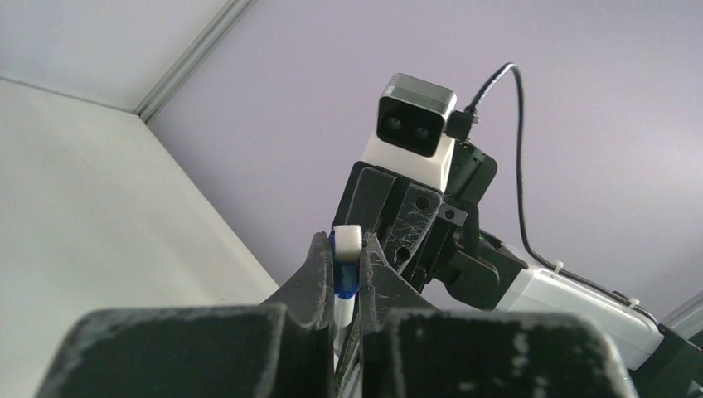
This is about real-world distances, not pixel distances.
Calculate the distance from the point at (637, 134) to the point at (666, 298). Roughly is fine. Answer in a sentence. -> The direct distance between the point at (637, 134) and the point at (666, 298) works out to 30 centimetres.
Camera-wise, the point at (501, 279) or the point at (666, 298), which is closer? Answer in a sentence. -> Of the point at (501, 279) and the point at (666, 298), the shallower in depth is the point at (501, 279).
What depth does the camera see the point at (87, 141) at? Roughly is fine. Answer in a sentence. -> The point at (87, 141) lies at roughly 58 centimetres from the camera.
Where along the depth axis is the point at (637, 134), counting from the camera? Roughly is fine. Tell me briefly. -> The point at (637, 134) is at a depth of 63 centimetres.
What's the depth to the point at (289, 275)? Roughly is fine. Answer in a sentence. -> By my estimate, the point at (289, 275) is 76 centimetres from the camera.
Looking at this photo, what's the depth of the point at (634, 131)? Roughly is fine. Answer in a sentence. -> The estimated depth of the point at (634, 131) from the camera is 63 centimetres.
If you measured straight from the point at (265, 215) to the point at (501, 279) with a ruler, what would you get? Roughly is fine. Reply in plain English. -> Straight-line distance, the point at (265, 215) to the point at (501, 279): 56 centimetres.
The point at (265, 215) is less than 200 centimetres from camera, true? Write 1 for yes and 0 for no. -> 1
